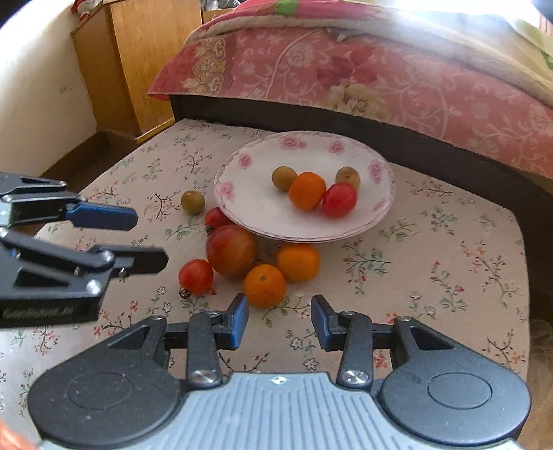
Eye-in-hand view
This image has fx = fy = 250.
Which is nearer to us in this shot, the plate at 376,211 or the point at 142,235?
The plate at 376,211
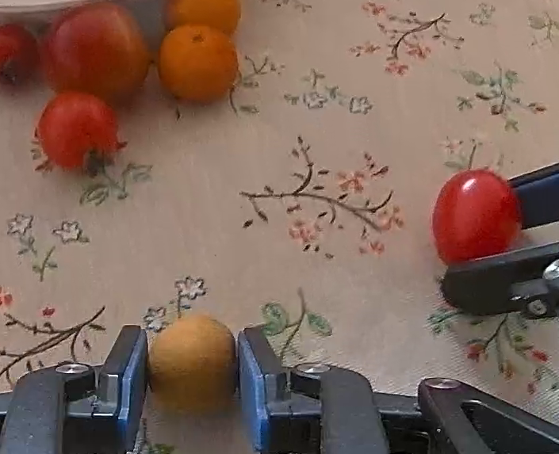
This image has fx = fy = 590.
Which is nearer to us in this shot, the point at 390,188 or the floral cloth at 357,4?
The point at 390,188
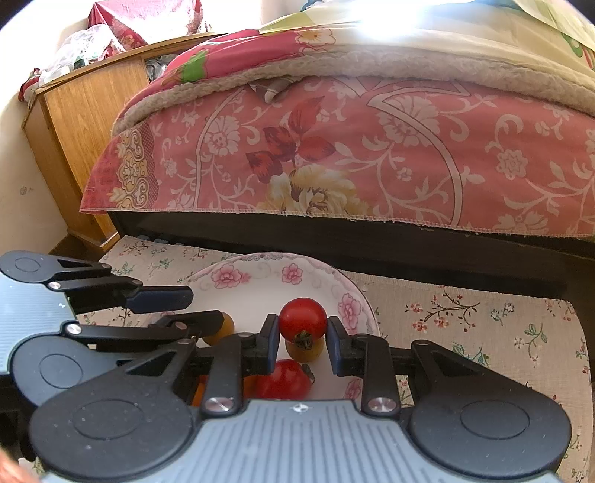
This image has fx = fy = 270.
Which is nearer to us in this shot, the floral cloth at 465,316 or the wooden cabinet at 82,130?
The floral cloth
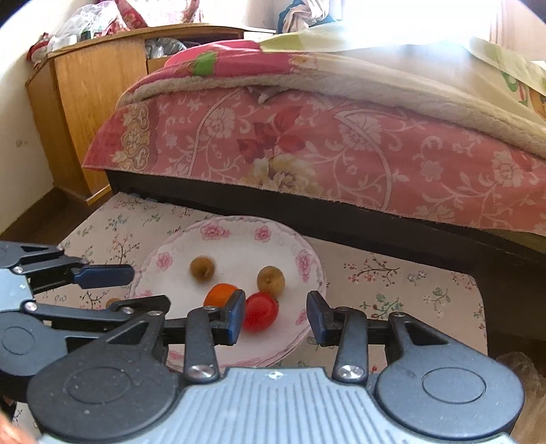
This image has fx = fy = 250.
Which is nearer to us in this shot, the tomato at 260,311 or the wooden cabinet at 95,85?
The tomato
